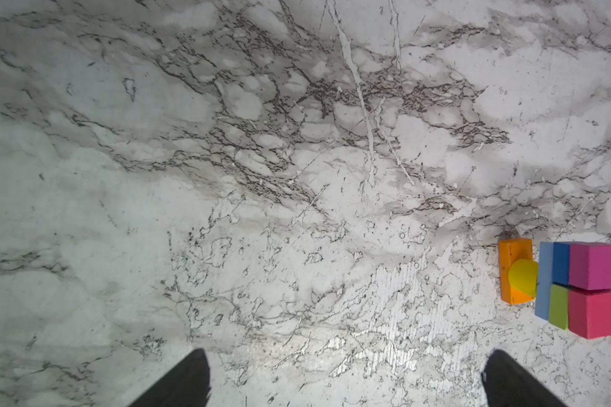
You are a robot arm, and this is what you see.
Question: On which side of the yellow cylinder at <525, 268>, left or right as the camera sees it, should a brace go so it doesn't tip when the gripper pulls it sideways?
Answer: left

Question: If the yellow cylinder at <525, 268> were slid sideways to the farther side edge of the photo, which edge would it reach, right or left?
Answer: left

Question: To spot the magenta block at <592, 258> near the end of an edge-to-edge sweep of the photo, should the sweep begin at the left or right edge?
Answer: left

